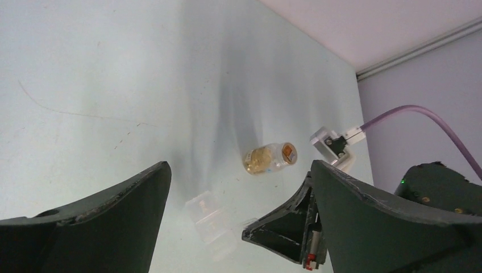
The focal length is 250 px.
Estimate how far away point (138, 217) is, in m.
0.106
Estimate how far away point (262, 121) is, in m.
0.523
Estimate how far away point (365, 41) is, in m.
0.783
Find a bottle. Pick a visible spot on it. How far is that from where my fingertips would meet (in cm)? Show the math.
Where the fingertips would meet: pixel (240, 168), depth ≈ 14.9 cm
Bottle: pixel (268, 158), depth ≈ 41.6 cm
Ahead = object depth - fingertip depth = 41.6 - 14.9 = 26.7 cm
Right of the fingertips ≈ 4.5 cm
Down from the fingertips ≈ 1.9 cm
Distance = √(ahead² + right² + down²) = √(26.7² + 4.5² + 1.9²) = 27.1 cm
